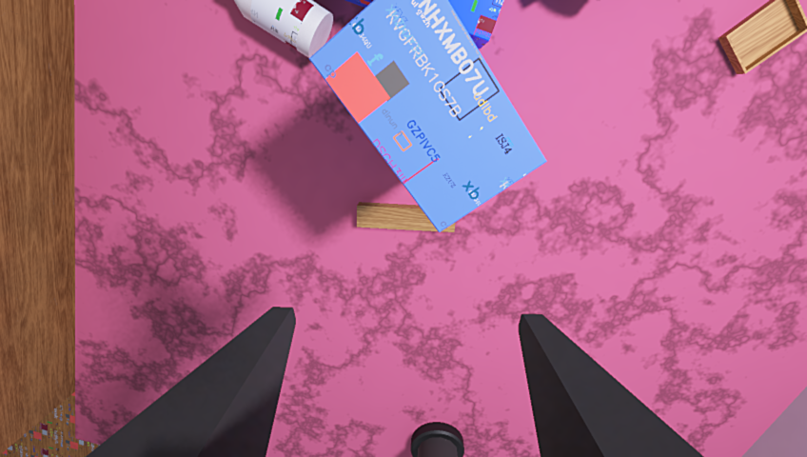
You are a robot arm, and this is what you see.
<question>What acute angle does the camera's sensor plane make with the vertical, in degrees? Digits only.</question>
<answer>70</answer>
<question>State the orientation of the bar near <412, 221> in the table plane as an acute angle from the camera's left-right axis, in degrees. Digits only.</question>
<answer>2</answer>
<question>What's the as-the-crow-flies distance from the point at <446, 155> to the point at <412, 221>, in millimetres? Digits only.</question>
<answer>264</answer>
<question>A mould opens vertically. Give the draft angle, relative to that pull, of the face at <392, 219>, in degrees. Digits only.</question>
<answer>90</answer>
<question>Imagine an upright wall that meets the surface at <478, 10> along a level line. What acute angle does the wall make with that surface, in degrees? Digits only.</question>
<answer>90</answer>
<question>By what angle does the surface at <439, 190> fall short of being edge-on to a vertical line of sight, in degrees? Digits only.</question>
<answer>90</answer>
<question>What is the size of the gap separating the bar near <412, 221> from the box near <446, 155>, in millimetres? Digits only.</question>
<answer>55</answer>
